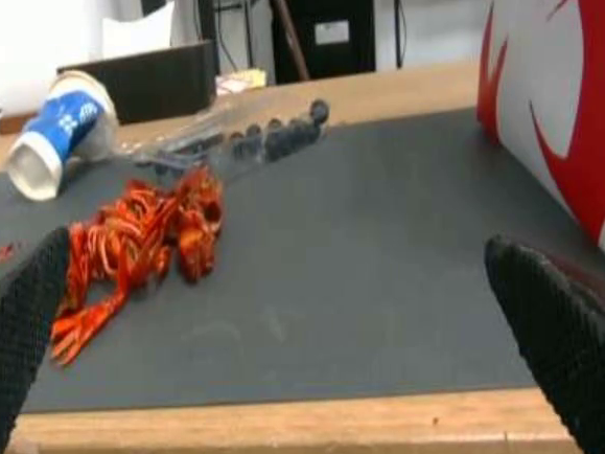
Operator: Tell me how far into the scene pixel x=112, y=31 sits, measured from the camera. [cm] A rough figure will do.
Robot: 77
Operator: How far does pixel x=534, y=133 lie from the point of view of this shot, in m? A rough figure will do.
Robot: 0.38
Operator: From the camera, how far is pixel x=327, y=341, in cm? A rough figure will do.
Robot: 28
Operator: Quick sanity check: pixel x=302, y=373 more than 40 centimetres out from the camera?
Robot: No.
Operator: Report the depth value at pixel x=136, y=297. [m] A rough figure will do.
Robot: 0.33
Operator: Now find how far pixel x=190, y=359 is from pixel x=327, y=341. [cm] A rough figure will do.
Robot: 8
